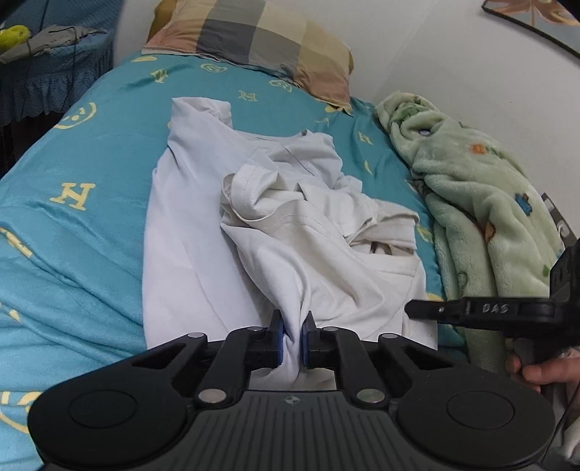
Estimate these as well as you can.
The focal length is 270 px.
pixel (x=322, y=173) range from camera: 35.4 cm
pixel (x=446, y=119) camera range: 55.6 cm
distance between pixel (x=442, y=242) and pixel (x=345, y=284): 35.3 cm
range offset pixel (x=258, y=90) behind pixel (x=442, y=242): 11.6 cm
measured depth of pixel (x=345, y=284): 18.6 cm
estimated 3D distance, pixel (x=258, y=192) to pixel (x=258, y=90): 51.5 cm
